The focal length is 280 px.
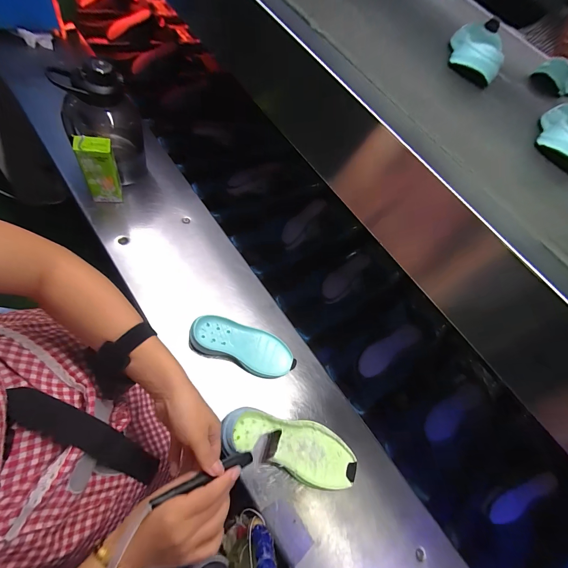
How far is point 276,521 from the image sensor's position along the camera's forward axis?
0.439m

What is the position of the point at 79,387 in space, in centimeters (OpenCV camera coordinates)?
(-25.0, 12.7, 34.5)

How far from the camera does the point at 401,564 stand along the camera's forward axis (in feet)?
1.537

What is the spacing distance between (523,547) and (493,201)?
702 mm

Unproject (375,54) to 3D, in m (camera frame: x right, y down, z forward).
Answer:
(0.151, -0.381, 0.469)

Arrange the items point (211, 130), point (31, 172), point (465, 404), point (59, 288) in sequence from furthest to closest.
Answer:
point (31, 172) > point (211, 130) > point (465, 404) > point (59, 288)

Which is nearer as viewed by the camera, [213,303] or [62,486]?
[62,486]

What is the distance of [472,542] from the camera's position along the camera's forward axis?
55.4 cm

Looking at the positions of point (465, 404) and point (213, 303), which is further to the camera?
point (465, 404)

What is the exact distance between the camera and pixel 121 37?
1085mm

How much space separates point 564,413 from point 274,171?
903mm

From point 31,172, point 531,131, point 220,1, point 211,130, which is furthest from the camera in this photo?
point 31,172

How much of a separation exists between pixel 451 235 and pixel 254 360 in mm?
470

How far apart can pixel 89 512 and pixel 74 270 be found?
11.58 inches

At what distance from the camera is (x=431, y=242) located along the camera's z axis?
61.0 cm

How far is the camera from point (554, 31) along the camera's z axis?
96.6 centimetres

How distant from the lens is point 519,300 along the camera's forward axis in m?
0.562

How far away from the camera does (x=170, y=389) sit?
31.9 centimetres

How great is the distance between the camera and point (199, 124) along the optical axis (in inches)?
33.77

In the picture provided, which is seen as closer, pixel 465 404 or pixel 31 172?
pixel 465 404

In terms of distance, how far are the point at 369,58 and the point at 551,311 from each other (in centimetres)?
57.7

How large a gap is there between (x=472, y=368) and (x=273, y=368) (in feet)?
2.090

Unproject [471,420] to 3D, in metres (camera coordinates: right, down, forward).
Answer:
(0.425, 0.309, 0.641)
